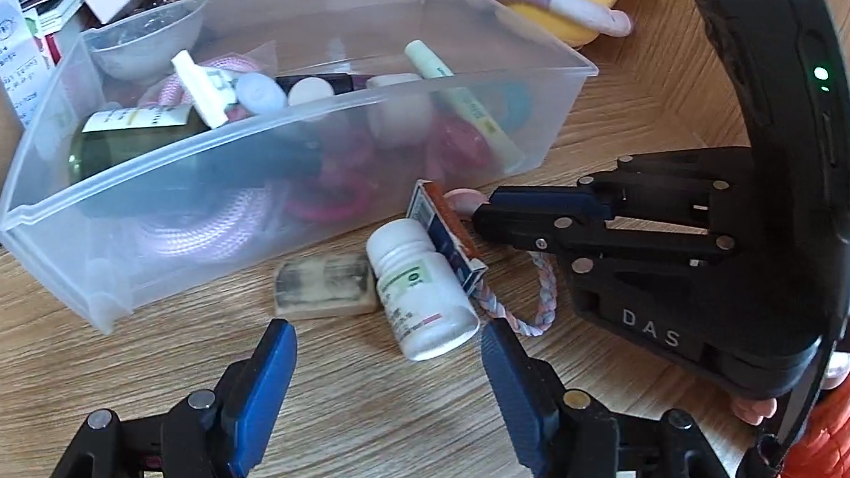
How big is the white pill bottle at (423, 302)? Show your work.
Physical span: about 5.3 cm
Edges: (385, 225), (448, 351)
Span in the image = sqrt((448 - 385)^2 + (351 - 225)^2) = 141 px
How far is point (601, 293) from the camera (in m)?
0.100
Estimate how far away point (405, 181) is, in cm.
16.0
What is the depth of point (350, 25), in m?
0.243
